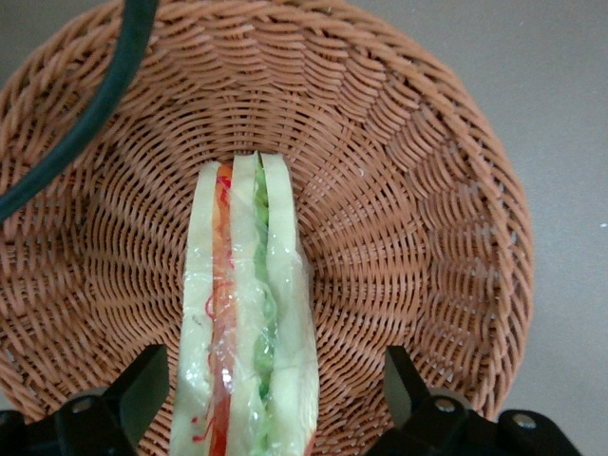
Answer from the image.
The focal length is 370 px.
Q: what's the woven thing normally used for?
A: Holding or carrying items
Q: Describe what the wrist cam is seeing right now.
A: A sandwich in clear plastic wrap, with white bread and red and green fillings, is in a round brown woven basket. The basket has a dark green handle and sits on a plain grey surface. Two black gripper fingers show at the bottom of the frame.
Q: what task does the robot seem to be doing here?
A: Picking or placing a sandwich at a basket
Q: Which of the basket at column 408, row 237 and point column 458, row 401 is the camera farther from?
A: The basket at column 408, row 237 sits farther back.
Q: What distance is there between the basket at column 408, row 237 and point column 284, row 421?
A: Somewhere around 12.0 centimeters.
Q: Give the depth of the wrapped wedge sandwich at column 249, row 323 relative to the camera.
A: Depth: 15.4 centimeters.
